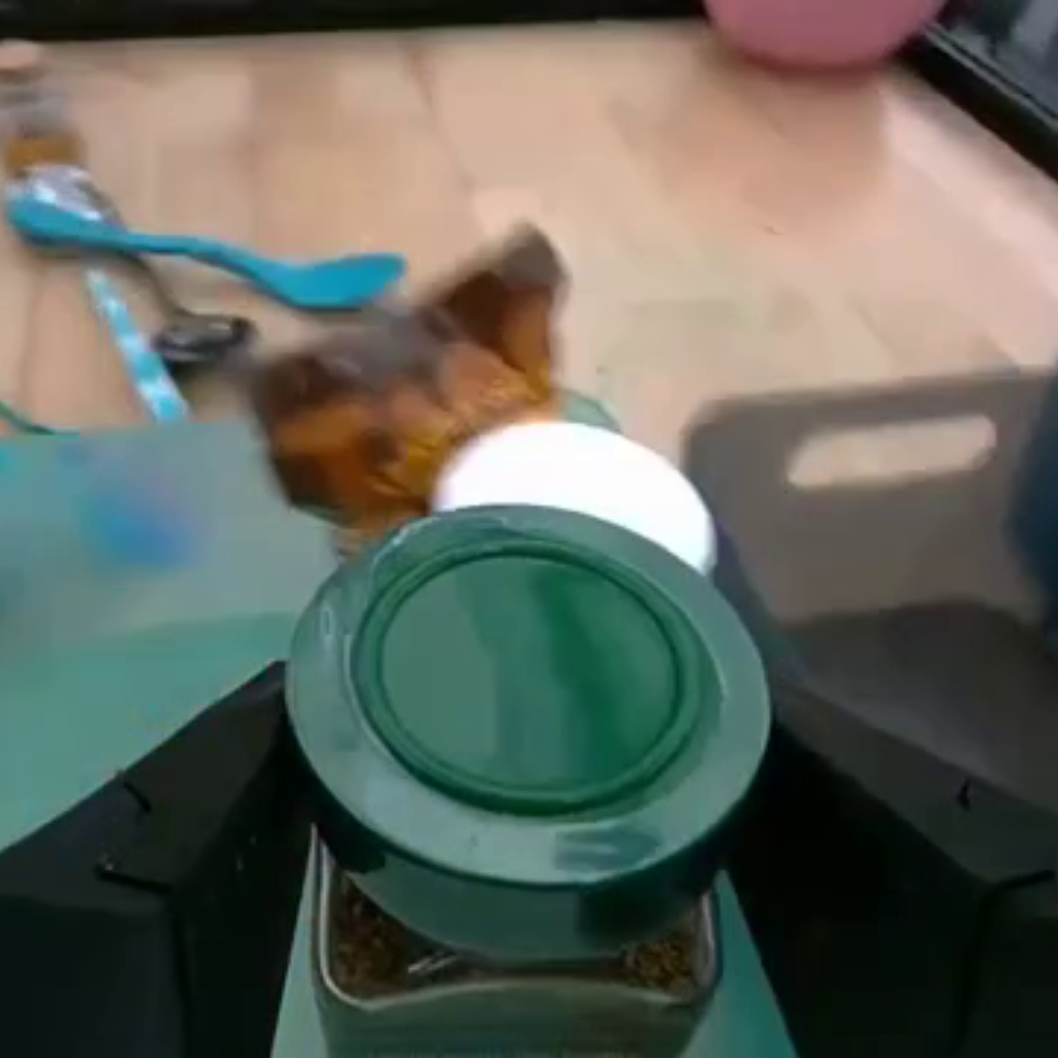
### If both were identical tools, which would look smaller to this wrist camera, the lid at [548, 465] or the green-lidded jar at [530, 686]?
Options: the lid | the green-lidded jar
the lid

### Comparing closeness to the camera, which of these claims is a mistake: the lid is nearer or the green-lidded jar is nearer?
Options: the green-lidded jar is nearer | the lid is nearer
the lid is nearer

